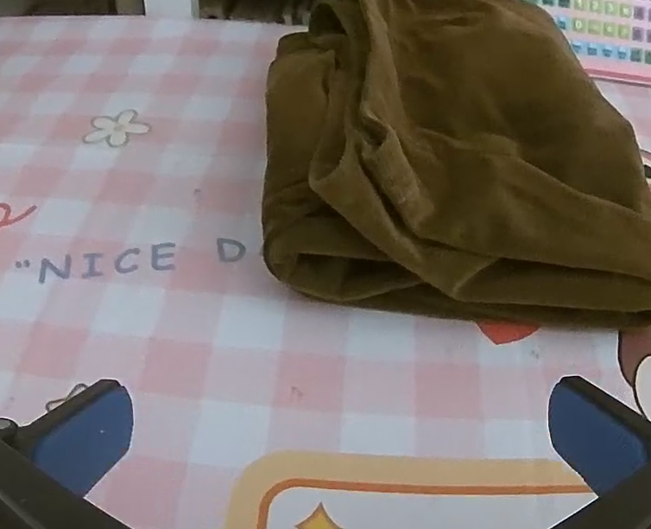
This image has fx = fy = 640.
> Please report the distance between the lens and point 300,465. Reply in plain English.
Maybe 8.6 in.
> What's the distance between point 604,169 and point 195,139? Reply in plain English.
About 8.6 in apart.
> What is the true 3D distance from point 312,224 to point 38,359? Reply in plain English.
Somewhere around 4.9 in.
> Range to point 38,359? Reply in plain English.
Around 9.6 in.
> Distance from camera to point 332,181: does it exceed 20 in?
No.
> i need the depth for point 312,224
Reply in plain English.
Depth: 9.7 in.
